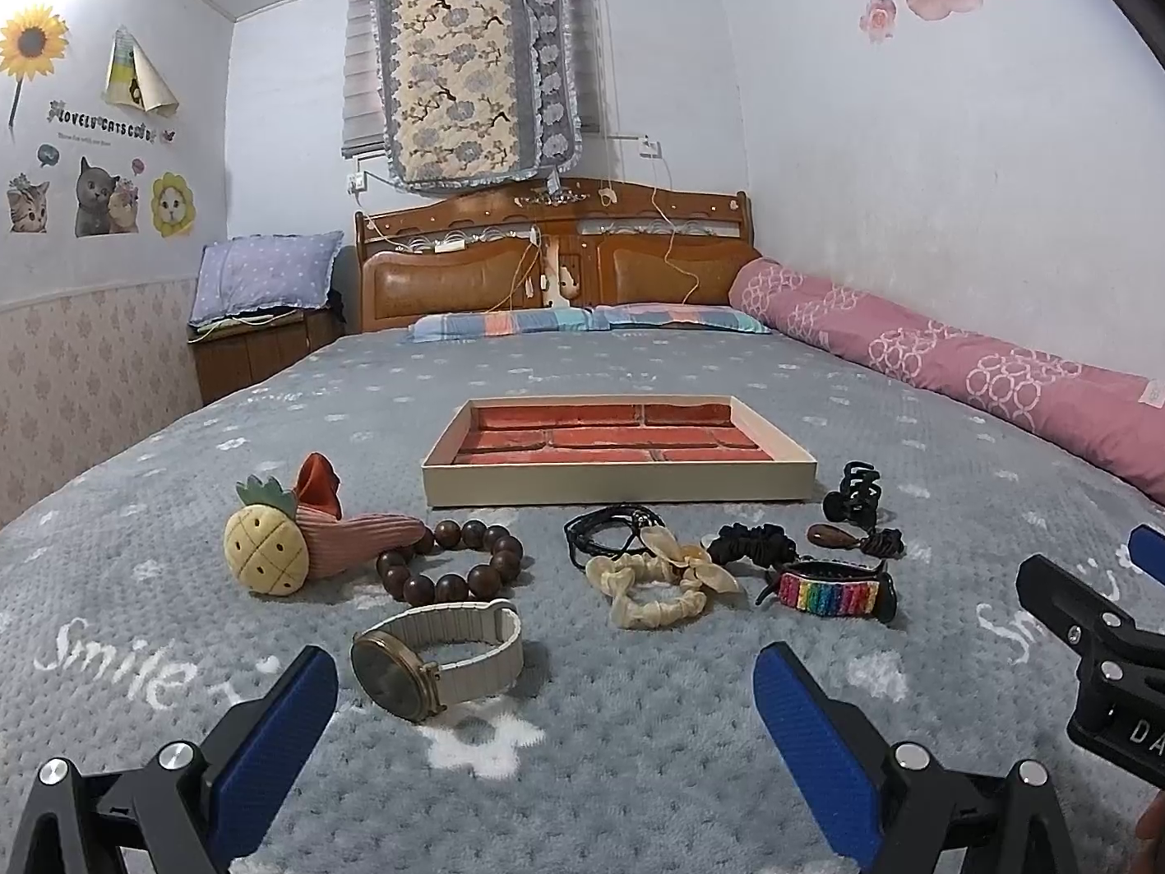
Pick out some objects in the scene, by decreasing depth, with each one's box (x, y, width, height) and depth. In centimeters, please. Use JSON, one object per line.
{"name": "plaid pillow", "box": [593, 303, 178, 31], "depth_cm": 170.7}
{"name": "purple pillow", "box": [190, 231, 154, 97], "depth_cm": 170.6}
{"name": "plaid pillow", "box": [409, 308, 198, 35], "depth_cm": 163.5}
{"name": "shallow rectangular box", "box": [423, 394, 393, 114], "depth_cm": 51.8}
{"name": "black hair tie", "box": [565, 504, 99, 66], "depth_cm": 35.6}
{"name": "black hair tie", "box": [823, 461, 58, 73], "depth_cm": 34.4}
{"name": "black hair tie", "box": [807, 524, 98, 35], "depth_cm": 30.2}
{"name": "black hair tie", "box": [708, 523, 89, 46], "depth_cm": 29.3}
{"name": "brown bead bracelet", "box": [376, 520, 148, 87], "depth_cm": 29.1}
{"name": "pineapple hair clip", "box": [224, 453, 202, 144], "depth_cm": 27.7}
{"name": "beige bow scrunchie", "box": [585, 527, 156, 103], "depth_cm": 27.3}
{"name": "rainbow bracelet", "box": [757, 558, 140, 65], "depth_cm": 24.8}
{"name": "wristwatch", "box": [351, 599, 172, 125], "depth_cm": 19.9}

